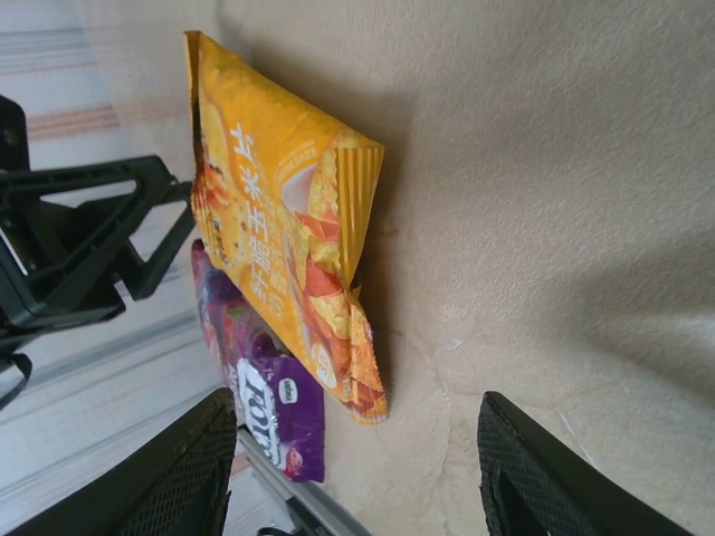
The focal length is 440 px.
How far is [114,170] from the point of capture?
20.1 centimetres

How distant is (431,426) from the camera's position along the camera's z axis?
0.551ft

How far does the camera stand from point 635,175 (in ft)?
0.255

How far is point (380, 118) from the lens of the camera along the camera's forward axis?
0.427 ft

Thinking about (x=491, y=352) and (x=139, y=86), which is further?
(x=139, y=86)

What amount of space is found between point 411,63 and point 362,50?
0.021 m

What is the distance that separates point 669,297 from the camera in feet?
0.263

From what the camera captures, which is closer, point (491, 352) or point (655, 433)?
point (655, 433)

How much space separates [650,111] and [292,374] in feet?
0.704

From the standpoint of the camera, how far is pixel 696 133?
0.068 meters

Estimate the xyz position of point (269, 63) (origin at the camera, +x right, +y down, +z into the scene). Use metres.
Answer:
(-0.034, -0.080, 0.173)

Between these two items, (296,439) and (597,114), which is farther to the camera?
(296,439)

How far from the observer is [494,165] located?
0.336 ft

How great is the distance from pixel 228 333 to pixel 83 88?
1.634 ft

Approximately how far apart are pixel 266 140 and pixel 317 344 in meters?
0.087

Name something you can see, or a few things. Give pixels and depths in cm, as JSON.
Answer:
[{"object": "purple packet", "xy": [268, 402], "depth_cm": 26.5}, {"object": "yellow-orange packet", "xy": [279, 223], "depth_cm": 17.6}]

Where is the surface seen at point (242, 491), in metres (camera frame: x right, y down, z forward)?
(-0.166, 0.336, 0.648)

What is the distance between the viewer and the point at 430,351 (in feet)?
0.495
